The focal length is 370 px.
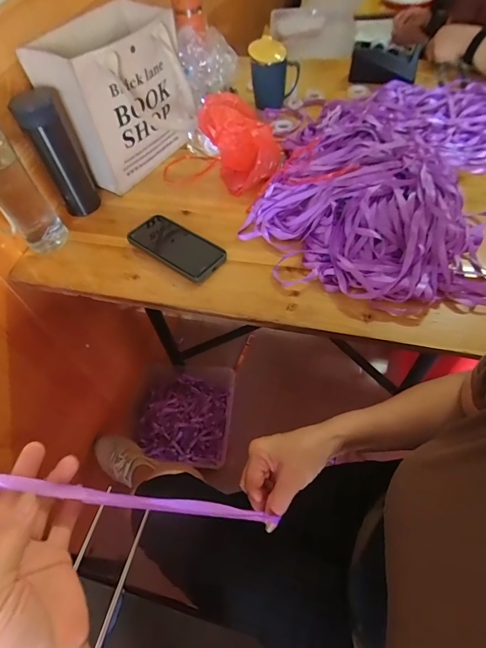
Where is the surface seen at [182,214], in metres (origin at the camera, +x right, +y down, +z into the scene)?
(-0.110, -0.198, 0.666)

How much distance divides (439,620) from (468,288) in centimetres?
40.4

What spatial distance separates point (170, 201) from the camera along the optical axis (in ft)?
2.253

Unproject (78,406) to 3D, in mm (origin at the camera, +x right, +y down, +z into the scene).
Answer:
(-396, 199, 887)

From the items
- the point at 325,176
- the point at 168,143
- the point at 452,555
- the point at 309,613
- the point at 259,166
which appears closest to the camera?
the point at 452,555

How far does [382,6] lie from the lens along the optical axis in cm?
185.0

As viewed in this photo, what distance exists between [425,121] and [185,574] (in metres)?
0.893

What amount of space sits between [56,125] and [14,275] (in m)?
0.253

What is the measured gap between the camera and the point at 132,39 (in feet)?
1.888

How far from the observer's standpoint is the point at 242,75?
90.4 cm

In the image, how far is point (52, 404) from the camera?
810 mm

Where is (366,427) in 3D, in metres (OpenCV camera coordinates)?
(0.141, 0.118, 0.421)

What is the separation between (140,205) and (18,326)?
1.025 feet

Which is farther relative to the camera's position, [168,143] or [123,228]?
[168,143]

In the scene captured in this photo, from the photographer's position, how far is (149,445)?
3.637 ft

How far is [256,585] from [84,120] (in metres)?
0.742

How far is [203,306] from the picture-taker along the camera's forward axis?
1.799 feet

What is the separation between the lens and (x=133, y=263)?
0.610 m

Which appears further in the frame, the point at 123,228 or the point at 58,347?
the point at 58,347

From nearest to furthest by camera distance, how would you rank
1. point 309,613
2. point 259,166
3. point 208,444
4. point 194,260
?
point 309,613
point 259,166
point 194,260
point 208,444

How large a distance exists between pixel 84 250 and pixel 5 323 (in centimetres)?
18.3

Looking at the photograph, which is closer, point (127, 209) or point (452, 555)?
point (452, 555)

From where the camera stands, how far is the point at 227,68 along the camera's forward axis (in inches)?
35.30
